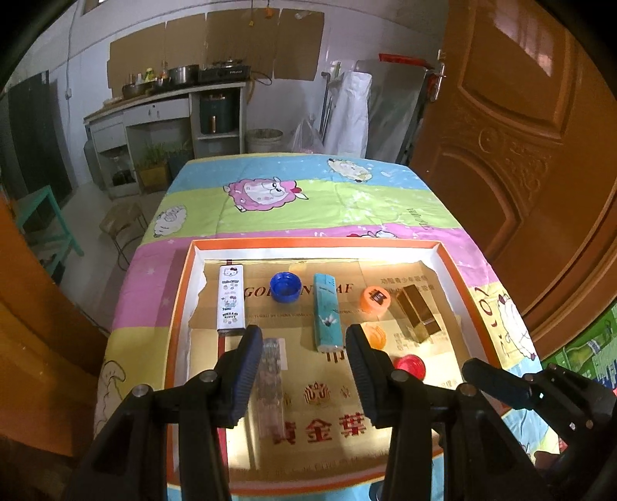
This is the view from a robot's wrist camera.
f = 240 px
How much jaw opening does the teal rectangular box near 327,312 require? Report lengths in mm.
About 23 mm, judging by the image.

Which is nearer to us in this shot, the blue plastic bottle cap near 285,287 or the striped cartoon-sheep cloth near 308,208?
The blue plastic bottle cap is closer.

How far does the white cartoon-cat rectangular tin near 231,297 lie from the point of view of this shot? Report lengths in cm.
Depth: 21.0 cm.

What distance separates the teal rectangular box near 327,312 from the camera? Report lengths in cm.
Maybe 20.9 cm.

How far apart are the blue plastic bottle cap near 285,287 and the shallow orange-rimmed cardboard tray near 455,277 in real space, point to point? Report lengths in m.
Roughly 0.200 m.

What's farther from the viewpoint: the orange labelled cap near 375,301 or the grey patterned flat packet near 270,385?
Looks like the orange labelled cap.

